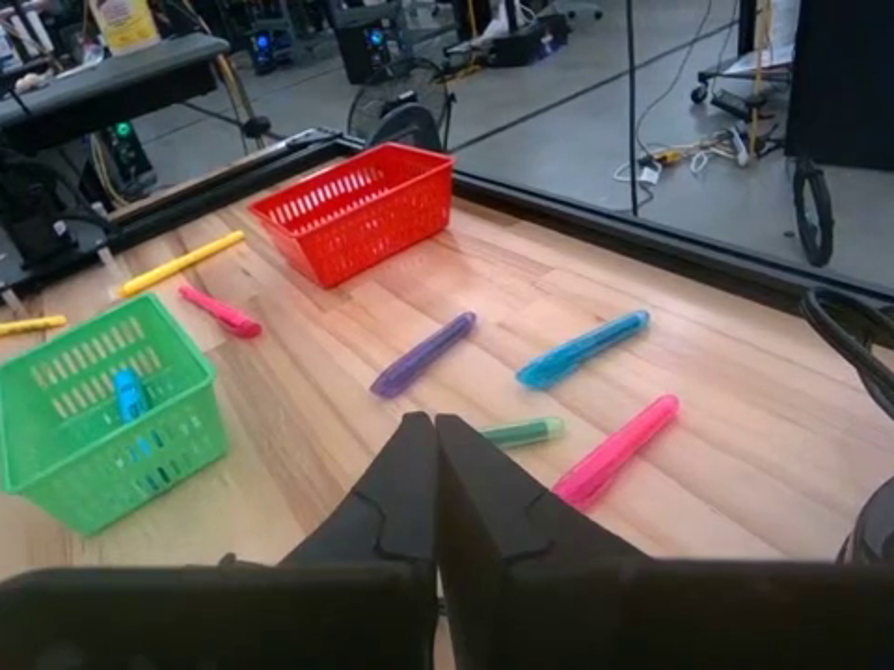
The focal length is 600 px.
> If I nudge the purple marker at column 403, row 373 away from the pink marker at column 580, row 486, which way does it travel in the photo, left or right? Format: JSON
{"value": "left"}
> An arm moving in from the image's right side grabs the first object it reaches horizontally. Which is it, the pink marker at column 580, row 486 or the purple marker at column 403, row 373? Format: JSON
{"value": "the pink marker"}
